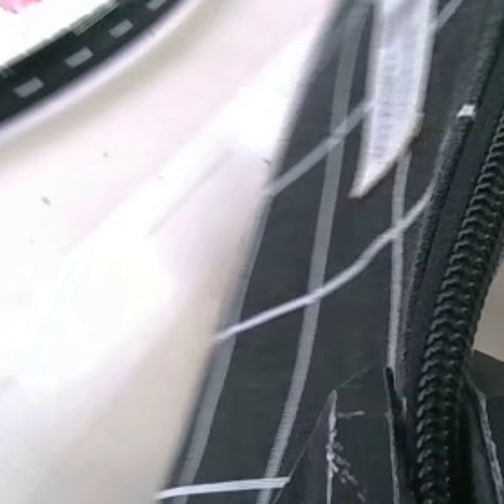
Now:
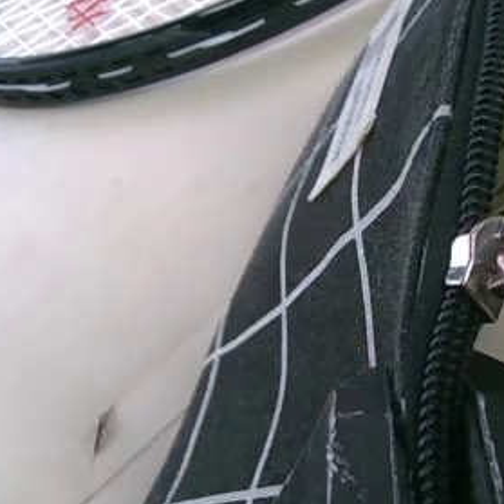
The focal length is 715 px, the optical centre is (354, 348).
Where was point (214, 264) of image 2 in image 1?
out of view
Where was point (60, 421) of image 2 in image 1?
out of view
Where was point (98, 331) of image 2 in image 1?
out of view
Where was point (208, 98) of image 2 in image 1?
out of view
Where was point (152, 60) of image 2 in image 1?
out of view
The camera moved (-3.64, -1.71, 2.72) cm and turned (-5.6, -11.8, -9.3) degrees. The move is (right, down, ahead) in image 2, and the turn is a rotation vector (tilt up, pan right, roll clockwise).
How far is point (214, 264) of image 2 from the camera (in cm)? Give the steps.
In image 1: out of view, so can't triangulate
Depth by eye: about 21.2 cm
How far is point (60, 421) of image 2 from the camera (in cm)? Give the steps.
In image 1: out of view, so can't triangulate
Depth by eye: about 18.9 cm
